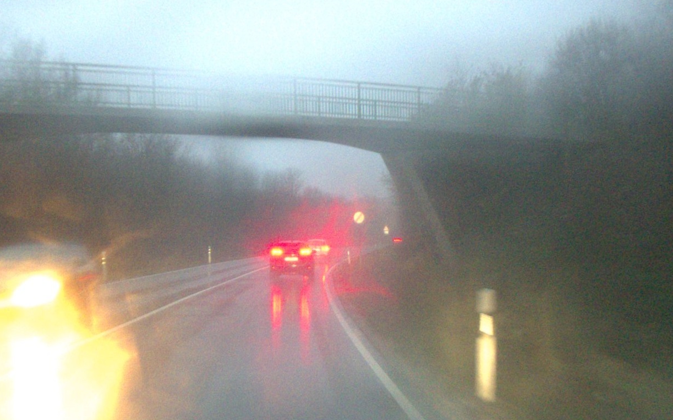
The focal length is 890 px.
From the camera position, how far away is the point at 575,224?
21390 millimetres

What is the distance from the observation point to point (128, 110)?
90.8ft

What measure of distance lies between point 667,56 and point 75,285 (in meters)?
11.2

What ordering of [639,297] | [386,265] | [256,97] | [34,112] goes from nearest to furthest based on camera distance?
1. [639,297]
2. [34,112]
3. [256,97]
4. [386,265]

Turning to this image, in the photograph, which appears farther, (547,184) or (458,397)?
(547,184)

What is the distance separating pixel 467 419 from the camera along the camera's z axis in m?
8.10

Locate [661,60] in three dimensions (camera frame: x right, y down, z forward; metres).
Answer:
(5.64, -2.47, 15.87)

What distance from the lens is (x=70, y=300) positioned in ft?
52.3

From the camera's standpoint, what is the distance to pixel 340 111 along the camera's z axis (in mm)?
31250

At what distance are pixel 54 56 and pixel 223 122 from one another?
226 inches

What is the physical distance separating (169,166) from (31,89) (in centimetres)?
4611

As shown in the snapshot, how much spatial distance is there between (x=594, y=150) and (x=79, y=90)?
1553 centimetres

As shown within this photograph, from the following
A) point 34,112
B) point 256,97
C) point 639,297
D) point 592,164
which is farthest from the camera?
point 256,97

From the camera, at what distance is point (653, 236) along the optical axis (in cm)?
1598

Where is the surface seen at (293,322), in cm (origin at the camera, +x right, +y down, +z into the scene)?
(-165, 413, 3388)

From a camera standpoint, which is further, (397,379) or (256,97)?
(256,97)

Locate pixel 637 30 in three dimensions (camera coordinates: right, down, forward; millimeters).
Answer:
(5547, -3163, 16875)

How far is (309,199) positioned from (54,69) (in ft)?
73.2

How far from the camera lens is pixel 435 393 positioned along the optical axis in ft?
30.9

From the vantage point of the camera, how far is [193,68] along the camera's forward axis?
2881cm

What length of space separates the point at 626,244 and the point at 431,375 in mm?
8338

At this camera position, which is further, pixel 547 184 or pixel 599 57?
pixel 547 184

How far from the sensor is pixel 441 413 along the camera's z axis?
857 cm
